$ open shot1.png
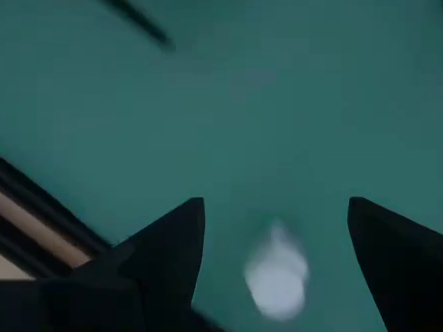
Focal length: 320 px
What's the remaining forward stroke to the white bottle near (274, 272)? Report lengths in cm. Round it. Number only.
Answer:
17
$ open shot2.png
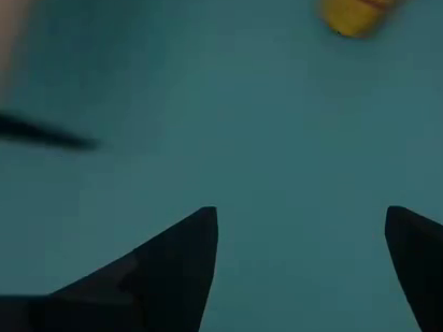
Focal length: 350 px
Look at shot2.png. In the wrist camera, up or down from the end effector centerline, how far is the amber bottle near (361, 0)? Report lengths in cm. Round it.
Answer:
8 up
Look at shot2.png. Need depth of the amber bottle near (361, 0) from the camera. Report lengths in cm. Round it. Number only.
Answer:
28
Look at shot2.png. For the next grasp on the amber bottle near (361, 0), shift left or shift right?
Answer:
right
